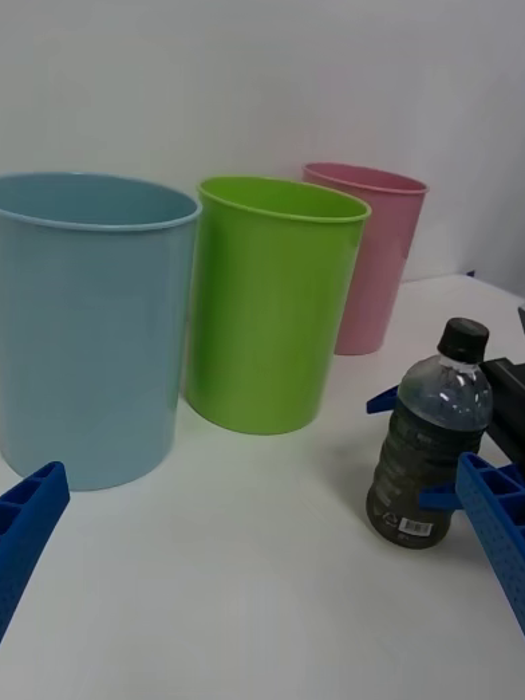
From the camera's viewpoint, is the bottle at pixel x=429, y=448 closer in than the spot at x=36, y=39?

yes

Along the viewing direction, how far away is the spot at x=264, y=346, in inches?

The spot at x=264, y=346 sits about 18 inches away.

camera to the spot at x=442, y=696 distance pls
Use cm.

The spot at x=442, y=696 sits about 30 centimetres away.

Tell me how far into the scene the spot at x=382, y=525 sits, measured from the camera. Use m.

I'd say 0.39 metres.

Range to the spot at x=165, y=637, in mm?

Approximately 309 millimetres.

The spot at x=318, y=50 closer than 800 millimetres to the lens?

yes

